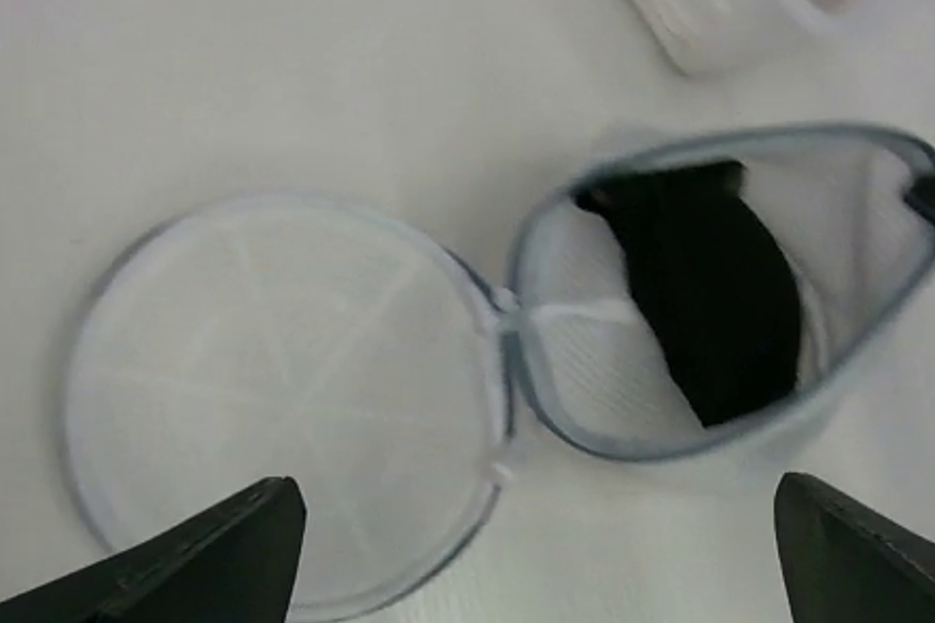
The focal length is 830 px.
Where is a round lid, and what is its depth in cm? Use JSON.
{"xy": [300, 337], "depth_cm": 32.5}
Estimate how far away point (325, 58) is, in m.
0.362
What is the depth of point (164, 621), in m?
0.096
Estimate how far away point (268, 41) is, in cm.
34.9
